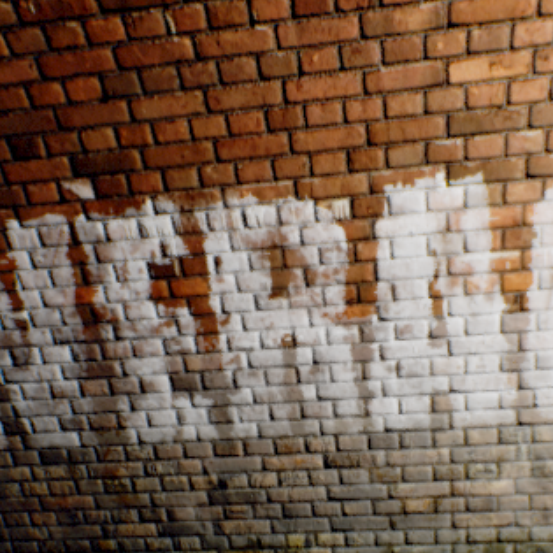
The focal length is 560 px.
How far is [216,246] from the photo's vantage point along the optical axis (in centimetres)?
257

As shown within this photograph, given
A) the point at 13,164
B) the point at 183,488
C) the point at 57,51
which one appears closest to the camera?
the point at 57,51

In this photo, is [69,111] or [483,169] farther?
[69,111]

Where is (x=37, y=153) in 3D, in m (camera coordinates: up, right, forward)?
(0.49, -0.99, 2.57)

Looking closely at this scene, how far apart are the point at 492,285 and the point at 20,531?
9.22ft

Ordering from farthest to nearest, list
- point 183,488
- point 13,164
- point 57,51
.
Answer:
1. point 183,488
2. point 13,164
3. point 57,51

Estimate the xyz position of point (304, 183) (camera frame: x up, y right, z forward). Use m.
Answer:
(0.37, 0.13, 2.45)

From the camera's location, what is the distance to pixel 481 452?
255cm

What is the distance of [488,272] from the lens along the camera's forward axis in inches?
94.9

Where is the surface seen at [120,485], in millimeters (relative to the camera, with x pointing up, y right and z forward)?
(-1116, -823, 2886)

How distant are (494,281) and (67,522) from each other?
2.54m

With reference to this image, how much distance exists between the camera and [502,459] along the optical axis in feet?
8.34

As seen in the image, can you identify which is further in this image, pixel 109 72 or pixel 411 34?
pixel 109 72

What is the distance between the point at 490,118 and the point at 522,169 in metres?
0.24

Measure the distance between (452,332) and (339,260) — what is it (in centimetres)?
60

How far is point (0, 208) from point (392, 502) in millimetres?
2297

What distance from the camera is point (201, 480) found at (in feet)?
9.22

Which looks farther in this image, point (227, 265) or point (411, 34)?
point (227, 265)

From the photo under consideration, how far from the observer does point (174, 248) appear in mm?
2602

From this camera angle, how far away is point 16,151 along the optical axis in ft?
8.47

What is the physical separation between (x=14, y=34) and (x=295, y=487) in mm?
2262

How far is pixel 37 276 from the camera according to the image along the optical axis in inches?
107

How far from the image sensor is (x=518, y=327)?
2434mm
